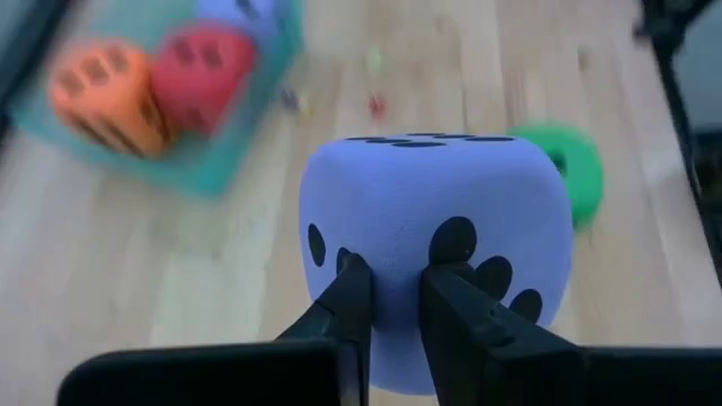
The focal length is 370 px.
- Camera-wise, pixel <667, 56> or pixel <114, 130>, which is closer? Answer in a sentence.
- Between pixel <667, 56> and pixel <114, 130>, the one more in the foreground is pixel <114, 130>.
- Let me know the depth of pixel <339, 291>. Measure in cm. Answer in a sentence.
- In this image, the depth of pixel <339, 291> is roughly 8.2 cm.
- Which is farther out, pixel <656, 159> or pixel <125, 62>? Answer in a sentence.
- For pixel <656, 159> versus pixel <125, 62>, the deeper object is pixel <656, 159>.
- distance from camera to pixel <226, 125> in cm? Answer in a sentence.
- Measured from the camera, pixel <226, 125> is 31.7 cm away.
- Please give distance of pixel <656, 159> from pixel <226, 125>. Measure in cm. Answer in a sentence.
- The distance of pixel <656, 159> from pixel <226, 125> is about 43.3 cm.
